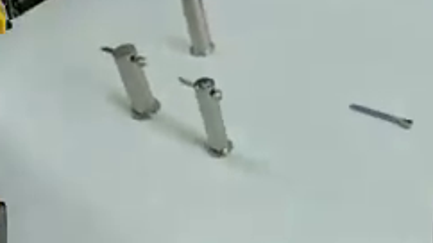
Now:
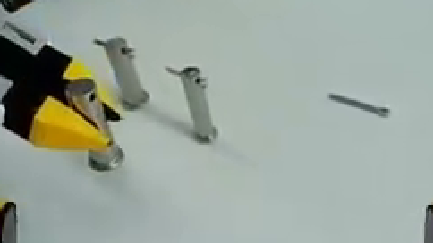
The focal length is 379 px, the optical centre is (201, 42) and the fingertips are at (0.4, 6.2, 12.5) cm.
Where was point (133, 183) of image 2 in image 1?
[143, 195]
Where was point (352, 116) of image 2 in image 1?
[371, 126]
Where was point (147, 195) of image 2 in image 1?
[157, 208]
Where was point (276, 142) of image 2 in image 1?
[293, 154]
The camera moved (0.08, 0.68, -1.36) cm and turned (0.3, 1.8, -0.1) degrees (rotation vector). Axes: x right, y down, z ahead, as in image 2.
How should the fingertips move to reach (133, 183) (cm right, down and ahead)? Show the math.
Match in image 1: (143, 195)
Lens distortion: too large to triangulate
Depth by eye ~ 26.2 cm
Right of the camera ~ -5.0 cm
Down from the camera ~ 10.4 cm
From the fingertips = (right, down, depth) - fingertips = (-5.0, 10.4, 26.2) - (0.4, 6.2, 12.5) = (-5.4, 4.2, 13.7) cm
Between the fingers? no
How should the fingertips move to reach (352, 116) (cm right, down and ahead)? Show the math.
Match in image 1: (371, 126)
Lens distortion: too large to triangulate
Depth by eye ~ 27.9 cm
Right of the camera ~ 11.9 cm
Down from the camera ~ 5.9 cm
From the fingertips = (right, down, depth) - fingertips = (11.9, 5.9, 27.9) - (0.4, 6.2, 12.5) = (11.5, -0.3, 15.4) cm
Between the fingers? no
